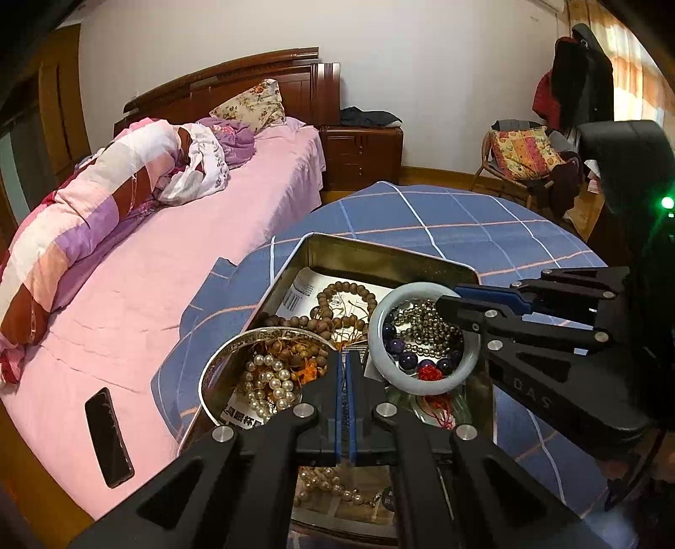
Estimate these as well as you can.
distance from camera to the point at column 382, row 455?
6.4 centimeters or so.

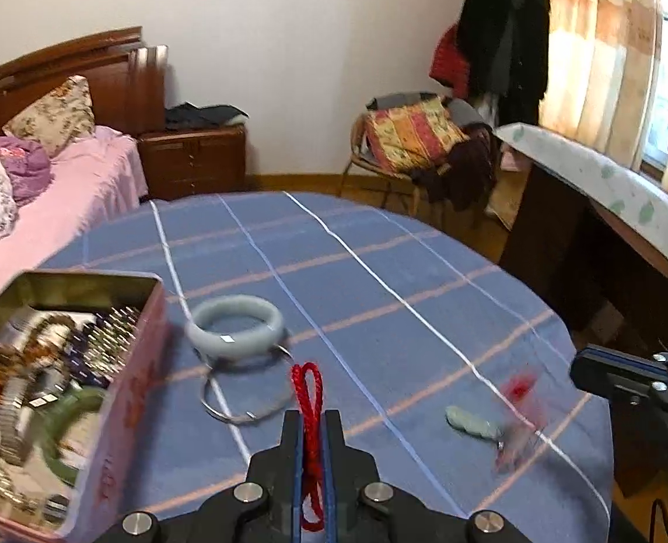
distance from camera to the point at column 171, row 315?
27.4 centimeters or so.

